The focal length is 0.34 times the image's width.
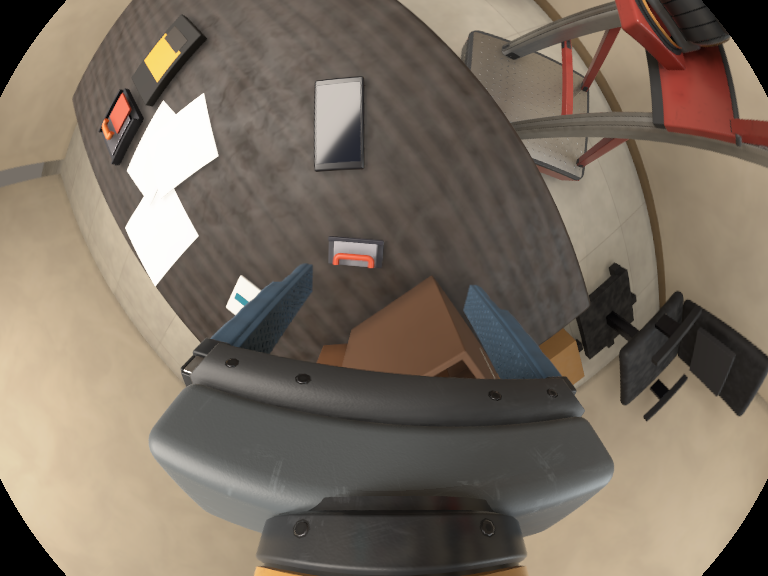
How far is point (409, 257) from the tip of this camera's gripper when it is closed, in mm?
223

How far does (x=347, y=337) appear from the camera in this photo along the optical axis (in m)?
0.482

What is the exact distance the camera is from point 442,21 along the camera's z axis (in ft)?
2.357

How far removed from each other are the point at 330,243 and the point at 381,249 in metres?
0.084

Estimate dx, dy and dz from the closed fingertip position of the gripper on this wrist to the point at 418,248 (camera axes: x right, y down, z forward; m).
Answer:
(0.051, -0.065, 0.208)

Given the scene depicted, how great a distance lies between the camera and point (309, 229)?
40.8 cm

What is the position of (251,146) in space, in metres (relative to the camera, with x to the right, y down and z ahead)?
(-0.225, -0.240, 0.353)

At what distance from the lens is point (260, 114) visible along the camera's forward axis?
332 millimetres

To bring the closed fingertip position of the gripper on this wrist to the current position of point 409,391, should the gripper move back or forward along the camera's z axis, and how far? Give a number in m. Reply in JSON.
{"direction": "back", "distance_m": 0.138}

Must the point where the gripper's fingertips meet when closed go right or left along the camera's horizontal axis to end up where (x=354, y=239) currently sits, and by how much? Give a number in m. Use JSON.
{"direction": "left", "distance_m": 0.052}

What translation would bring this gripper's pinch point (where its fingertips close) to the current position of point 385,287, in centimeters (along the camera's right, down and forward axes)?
(-0.3, -0.1, 23.5)

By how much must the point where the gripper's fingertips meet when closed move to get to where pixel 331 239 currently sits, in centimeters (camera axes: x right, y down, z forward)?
(-8.9, -7.7, 19.2)

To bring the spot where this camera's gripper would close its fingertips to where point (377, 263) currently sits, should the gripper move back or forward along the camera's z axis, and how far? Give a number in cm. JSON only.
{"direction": "forward", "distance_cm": 21.3}

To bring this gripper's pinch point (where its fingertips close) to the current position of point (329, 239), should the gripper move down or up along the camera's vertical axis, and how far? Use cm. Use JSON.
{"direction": "up", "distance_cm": 7.7}

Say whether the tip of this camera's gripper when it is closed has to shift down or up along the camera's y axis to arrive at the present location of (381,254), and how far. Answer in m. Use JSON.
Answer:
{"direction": "up", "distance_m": 0.054}

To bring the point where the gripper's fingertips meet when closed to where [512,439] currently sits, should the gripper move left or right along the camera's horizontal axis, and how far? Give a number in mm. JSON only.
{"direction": "right", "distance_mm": 28}

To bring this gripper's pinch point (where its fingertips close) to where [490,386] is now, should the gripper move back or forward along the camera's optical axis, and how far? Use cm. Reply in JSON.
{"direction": "back", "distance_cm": 13.3}

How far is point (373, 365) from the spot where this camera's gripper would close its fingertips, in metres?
0.148
